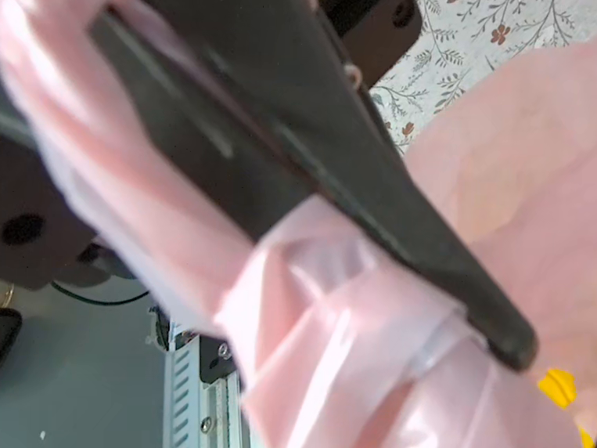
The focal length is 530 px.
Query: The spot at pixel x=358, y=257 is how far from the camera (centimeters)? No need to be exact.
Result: 7 cm
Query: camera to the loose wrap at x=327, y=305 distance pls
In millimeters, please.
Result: 65 mm
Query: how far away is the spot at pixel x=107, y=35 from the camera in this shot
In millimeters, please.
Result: 71 mm
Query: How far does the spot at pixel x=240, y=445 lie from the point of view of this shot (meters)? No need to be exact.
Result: 0.43 m
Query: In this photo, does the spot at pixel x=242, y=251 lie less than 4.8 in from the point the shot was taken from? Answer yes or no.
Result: Yes
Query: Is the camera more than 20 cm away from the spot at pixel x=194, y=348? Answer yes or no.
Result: Yes
